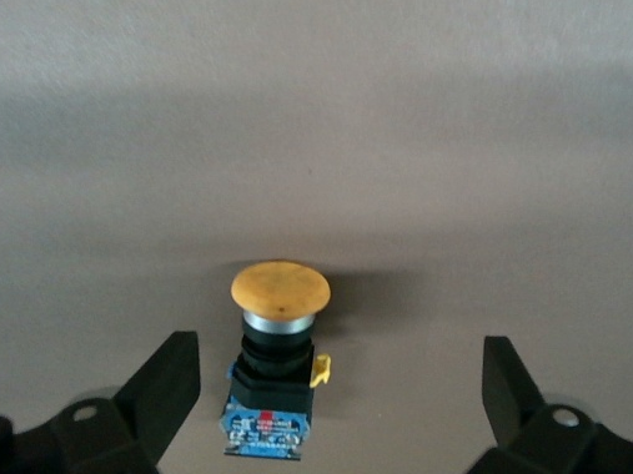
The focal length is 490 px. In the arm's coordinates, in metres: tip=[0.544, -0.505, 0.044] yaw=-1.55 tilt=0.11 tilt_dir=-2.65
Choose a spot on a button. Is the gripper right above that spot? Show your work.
Button: at (277, 356)
Where the gripper would land: (342, 298)
Offset right in the picture ≈ -0.026 m
Offset up in the picture ≈ -0.012 m
Picture right, in the arm's axes = (cos(yaw), sin(yaw)) = (cos(-1.55), sin(-1.55)) = (0.021, -1.000)
Picture up, in the arm's axes = (-sin(yaw), cos(yaw)) = (1.000, 0.021)
Move = offset right * picture right + offset up * picture up = -0.026 * (0.021, -1.000) + (-0.012) * (1.000, 0.021) = (-0.013, 0.026) m
New position = tip + move = (0.544, -0.505) + (-0.013, 0.026) = (0.531, -0.479) m
Length of the move = sqrt((-0.013)^2 + 0.026^2) = 0.029 m
Lined up (within 0.02 m)? 0.029 >= 0.02, so no
